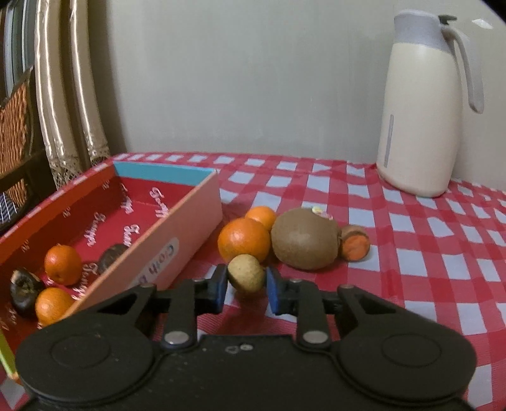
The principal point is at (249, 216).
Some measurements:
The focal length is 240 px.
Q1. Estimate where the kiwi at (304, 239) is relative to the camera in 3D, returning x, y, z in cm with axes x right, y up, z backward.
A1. (4.3, -1.8, -17.0)

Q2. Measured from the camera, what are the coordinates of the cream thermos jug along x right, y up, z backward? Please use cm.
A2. (22.1, 13.3, -20.9)

